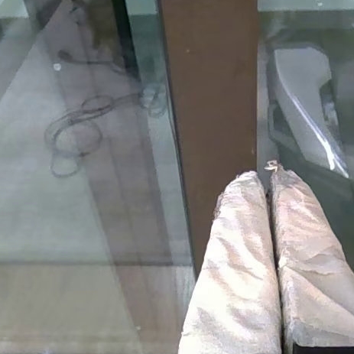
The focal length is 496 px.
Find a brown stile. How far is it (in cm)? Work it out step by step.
Pixel: (204, 71)
Opposite edges: (170, 103), (256, 93)
Size in pixels = √((256 - 170)² + (103 - 93)²) = 87 px
Physical size ≈ 8.2 cm
Depth = focal length × physical size / size in pixels = 496 × 8.2 / 87 = 46.7 cm
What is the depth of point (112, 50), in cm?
47.3
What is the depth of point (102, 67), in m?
0.49
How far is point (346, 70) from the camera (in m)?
0.51
